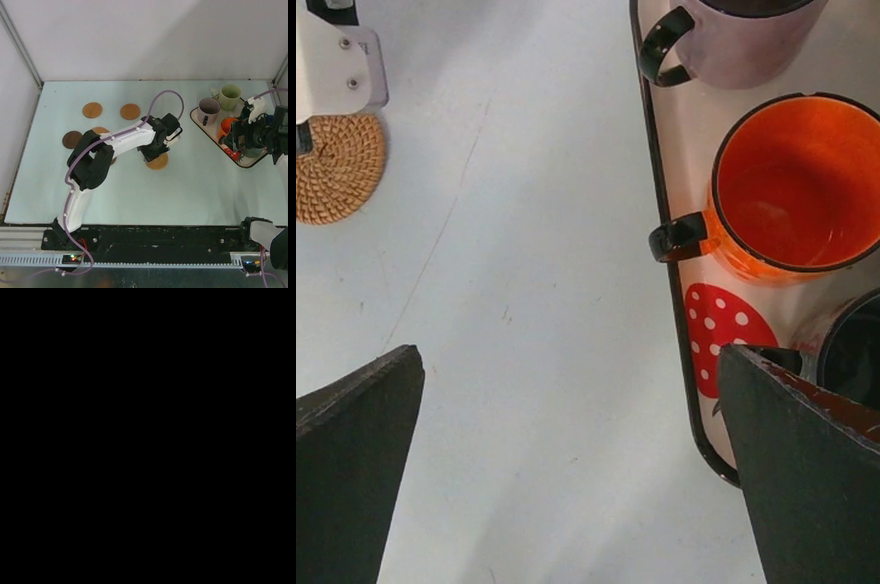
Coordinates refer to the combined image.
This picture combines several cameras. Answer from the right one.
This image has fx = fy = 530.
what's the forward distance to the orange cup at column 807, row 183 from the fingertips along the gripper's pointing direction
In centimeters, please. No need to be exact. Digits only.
17

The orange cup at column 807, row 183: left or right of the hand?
right

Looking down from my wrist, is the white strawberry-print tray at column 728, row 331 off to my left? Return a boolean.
False

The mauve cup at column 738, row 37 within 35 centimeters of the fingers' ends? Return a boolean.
True

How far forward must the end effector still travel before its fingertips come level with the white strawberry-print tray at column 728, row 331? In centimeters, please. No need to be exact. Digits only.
10

